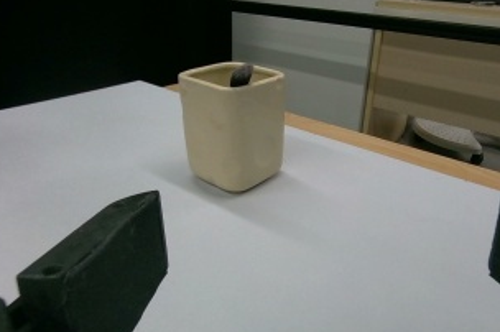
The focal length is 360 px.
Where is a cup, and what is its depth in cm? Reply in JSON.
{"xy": [232, 117], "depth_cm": 30.4}
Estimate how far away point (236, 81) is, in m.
0.294
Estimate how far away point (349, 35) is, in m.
1.449
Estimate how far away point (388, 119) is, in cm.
178.2
